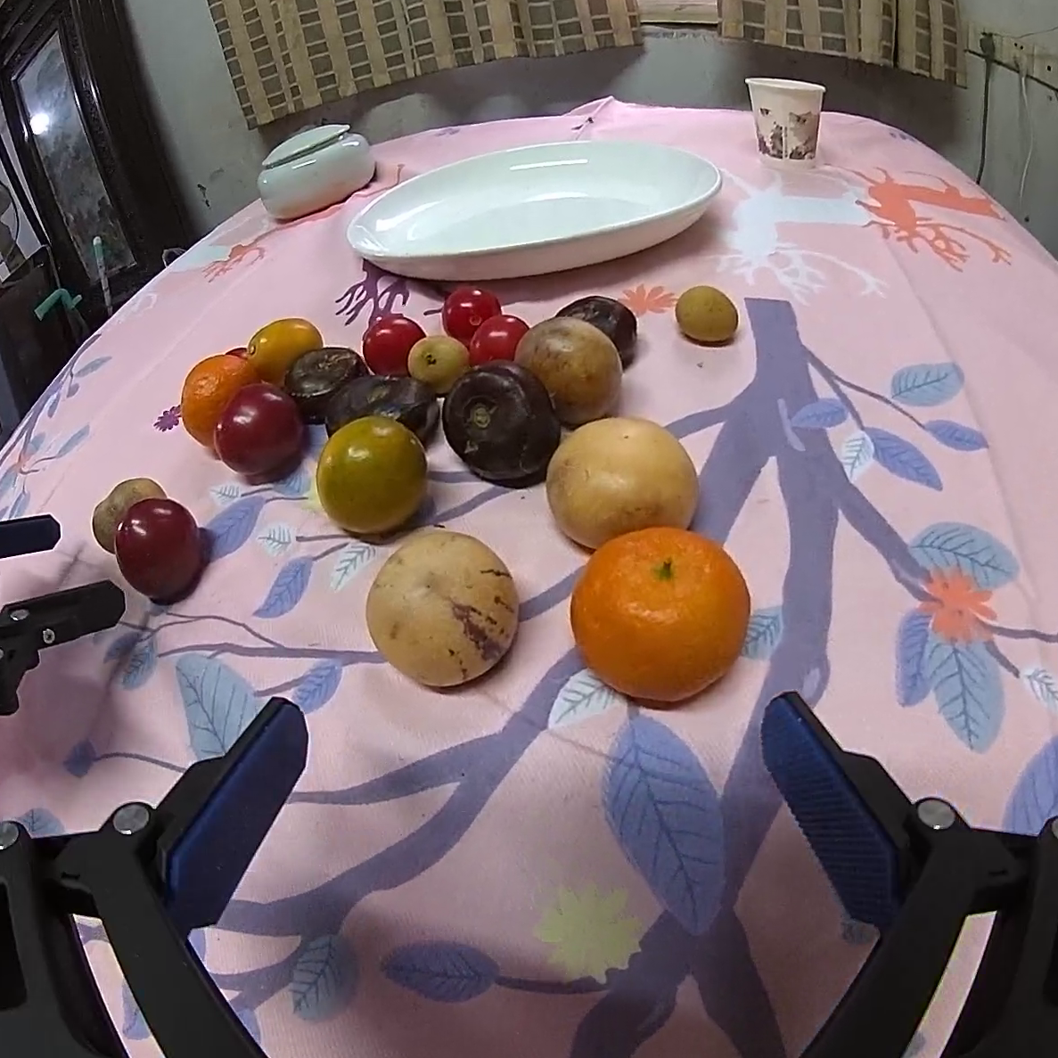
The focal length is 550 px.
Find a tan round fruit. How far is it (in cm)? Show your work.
Position in the image: (442, 607)
Endpoints: (395, 667), (493, 552)
Apparent size = sqrt((493 - 395)^2 + (667 - 552)^2) = 151 px
Actual size: about 3.9 cm
Depth = focal length * actual size / apparent size = 550 * 3.9 / 151 = 14.2 cm
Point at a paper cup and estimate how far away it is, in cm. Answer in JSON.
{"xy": [783, 108], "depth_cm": 31.2}
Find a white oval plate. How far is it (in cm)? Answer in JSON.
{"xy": [541, 209], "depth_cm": 33.9}
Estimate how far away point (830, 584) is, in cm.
14.5
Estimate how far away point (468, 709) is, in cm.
14.2
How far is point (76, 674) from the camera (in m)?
0.17
